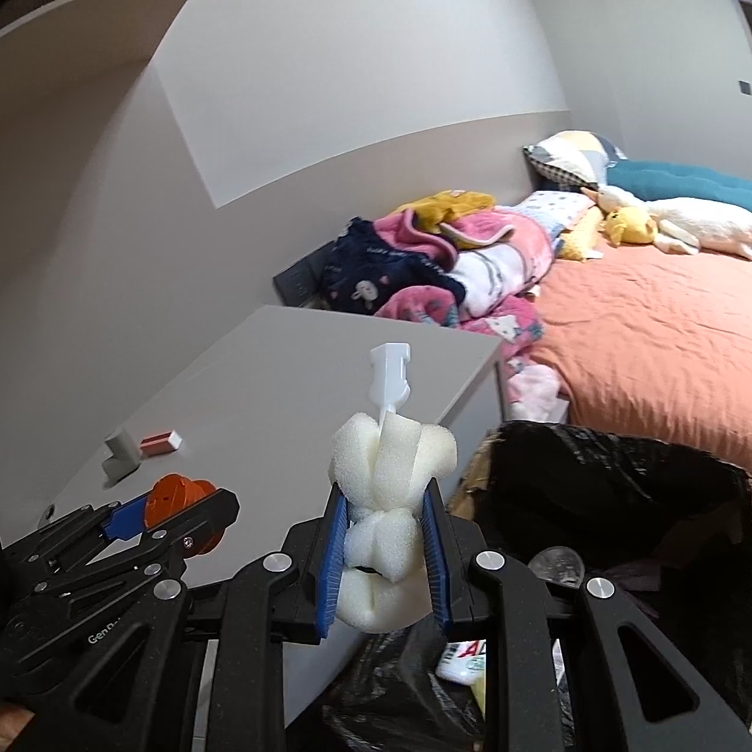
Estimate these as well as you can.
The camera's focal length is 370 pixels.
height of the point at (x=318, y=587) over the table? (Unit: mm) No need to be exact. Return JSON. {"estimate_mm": 151}
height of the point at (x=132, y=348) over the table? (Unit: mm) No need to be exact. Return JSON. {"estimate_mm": 93}
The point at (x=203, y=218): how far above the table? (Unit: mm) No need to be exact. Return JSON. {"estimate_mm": 213}
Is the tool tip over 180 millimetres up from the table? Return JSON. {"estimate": false}
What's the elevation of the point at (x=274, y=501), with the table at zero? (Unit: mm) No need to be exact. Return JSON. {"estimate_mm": 0}
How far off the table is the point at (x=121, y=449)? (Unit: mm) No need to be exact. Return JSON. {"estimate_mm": 40}
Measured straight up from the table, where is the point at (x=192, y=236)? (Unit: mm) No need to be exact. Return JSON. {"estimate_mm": 193}
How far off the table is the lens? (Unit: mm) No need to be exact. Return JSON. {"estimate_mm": 222}
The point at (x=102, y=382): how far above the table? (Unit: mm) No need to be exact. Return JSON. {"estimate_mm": 85}
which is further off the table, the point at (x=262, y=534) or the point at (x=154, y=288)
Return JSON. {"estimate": "point at (x=154, y=288)"}
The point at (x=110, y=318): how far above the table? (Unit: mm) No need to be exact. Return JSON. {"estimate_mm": 161}
